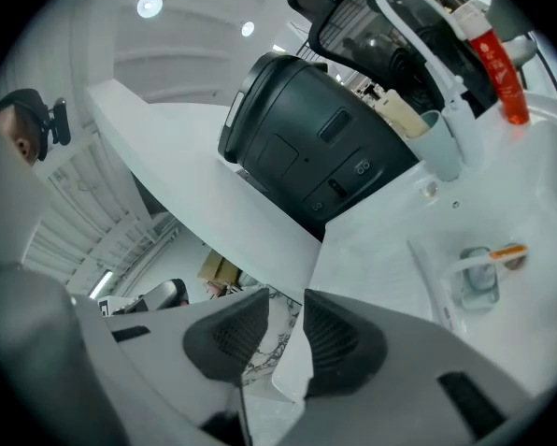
> Is the surface at (157, 227) less than 500 centimetres out from the lens?
[A] No [B] Yes
[B] Yes
> Distance of the dark bin @ (303, 144) from the lens?
[A] 43.4 centimetres [B] 63.0 centimetres
[A] 43.4 centimetres
> Determine the additional camera distance of the surface at (236, 165) over the surface at (392, 262).
[A] 39.5 centimetres [B] 68.3 centimetres [C] 118.1 centimetres
[A] 39.5 centimetres
> From where this photo was taken, how far away is the surface at (163, 229)?
[A] 161.6 centimetres [B] 280.2 centimetres
[B] 280.2 centimetres
> Can you tell how far the surface at (395, 292) is from the camera?
[A] 8.1 centimetres [B] 12.2 centimetres [C] 18.6 centimetres
[C] 18.6 centimetres
> which is deeper the surface at (312, 140) or the surface at (256, 222)
[A] the surface at (256, 222) [B] the surface at (312, 140)
[A] the surface at (256, 222)
